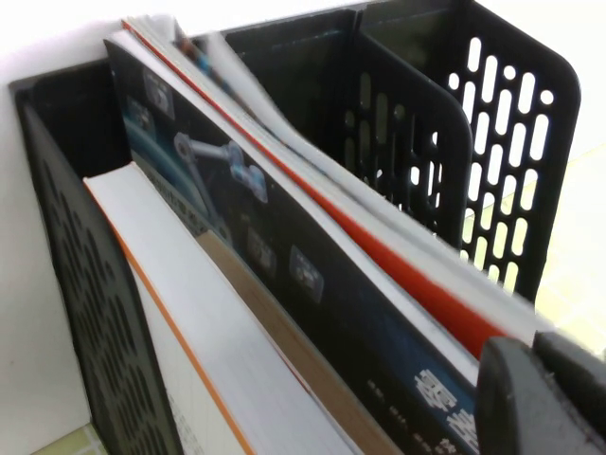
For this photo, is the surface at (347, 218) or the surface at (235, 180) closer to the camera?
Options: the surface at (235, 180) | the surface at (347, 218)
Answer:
the surface at (347, 218)
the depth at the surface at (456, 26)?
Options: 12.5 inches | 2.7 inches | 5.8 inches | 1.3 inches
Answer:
12.5 inches
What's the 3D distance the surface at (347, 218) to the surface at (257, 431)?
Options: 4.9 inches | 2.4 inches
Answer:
2.4 inches
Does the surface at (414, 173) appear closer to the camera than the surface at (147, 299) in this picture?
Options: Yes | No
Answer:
No
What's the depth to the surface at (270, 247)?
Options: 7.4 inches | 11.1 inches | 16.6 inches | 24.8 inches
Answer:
7.4 inches
